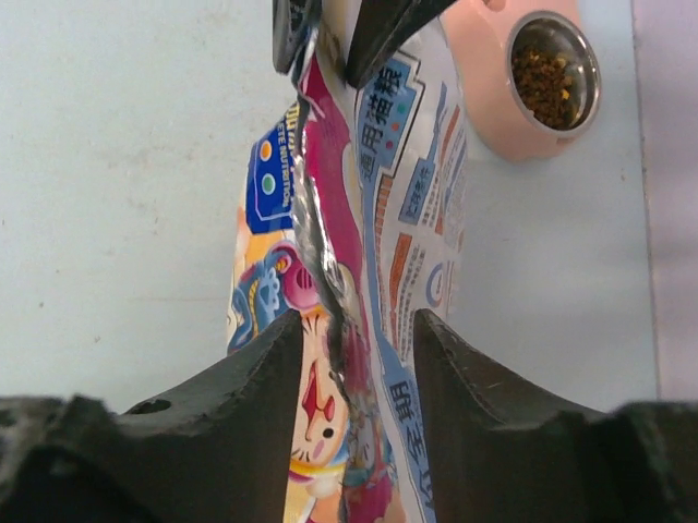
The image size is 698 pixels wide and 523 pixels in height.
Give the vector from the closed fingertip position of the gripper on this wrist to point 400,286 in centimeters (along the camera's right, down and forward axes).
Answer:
(2.2, -0.7, 7.4)

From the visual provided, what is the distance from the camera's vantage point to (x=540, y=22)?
48.2cm

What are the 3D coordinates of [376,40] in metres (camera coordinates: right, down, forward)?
(0.010, -0.076, 0.161)

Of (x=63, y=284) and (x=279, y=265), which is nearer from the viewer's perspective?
(x=279, y=265)

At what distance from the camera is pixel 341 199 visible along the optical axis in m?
0.16

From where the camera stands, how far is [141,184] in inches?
14.68

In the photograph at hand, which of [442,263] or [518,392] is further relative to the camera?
[442,263]

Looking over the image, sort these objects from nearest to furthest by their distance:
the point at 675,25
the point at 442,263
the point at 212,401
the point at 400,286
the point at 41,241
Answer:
the point at 212,401, the point at 400,286, the point at 442,263, the point at 41,241, the point at 675,25

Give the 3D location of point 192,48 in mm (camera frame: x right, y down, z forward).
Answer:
(-131, -178, 393)

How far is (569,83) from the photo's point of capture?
51.8cm

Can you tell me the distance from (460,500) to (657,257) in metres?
0.66

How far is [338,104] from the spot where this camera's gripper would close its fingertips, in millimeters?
77

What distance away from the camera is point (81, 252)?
35.4cm

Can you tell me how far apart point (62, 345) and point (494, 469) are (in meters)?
0.37

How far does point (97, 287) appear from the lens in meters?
0.36

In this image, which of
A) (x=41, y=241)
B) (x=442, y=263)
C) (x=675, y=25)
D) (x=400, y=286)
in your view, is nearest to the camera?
(x=400, y=286)

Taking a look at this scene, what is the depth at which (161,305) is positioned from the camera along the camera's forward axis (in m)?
0.37

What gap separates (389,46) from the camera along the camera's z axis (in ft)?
0.53

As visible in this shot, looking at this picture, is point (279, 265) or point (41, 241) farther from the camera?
point (41, 241)

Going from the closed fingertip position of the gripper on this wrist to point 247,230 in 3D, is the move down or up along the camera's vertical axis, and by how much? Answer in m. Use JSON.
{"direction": "up", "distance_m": 0.037}

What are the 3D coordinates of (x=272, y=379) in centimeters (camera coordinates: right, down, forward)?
(-1.7, 2.6, 10.5)

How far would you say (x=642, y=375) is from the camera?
590 millimetres

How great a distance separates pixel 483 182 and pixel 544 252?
11.2cm

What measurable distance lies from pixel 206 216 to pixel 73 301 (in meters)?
0.12

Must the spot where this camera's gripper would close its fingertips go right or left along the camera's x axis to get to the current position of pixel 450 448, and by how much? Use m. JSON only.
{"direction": "right", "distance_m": 0.018}

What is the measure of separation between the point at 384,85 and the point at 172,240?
24.1 cm

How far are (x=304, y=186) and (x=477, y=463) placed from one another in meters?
0.10
